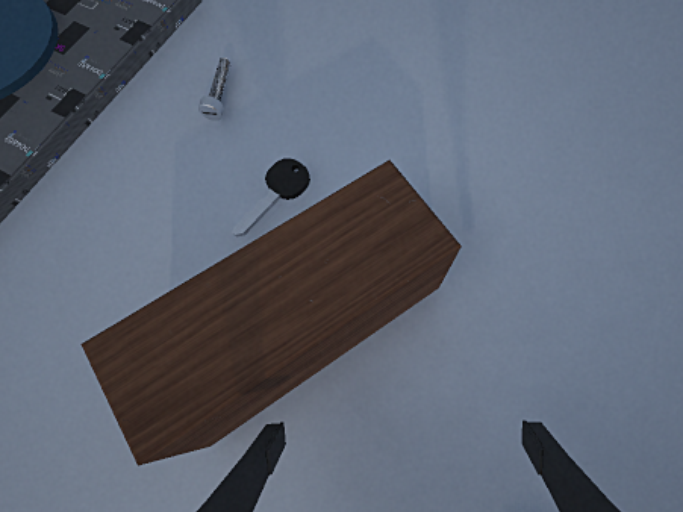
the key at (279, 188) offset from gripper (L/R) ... left: 60 millimetres
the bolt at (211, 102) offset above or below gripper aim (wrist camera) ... up: 121 millimetres
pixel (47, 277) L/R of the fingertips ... left
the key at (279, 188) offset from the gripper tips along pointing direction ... 83 millimetres
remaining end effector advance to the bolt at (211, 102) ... 97 millimetres
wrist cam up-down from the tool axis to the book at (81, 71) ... up: 138 millimetres
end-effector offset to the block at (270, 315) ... left: 41 millimetres, up: 35 millimetres, forward: 6 millimetres
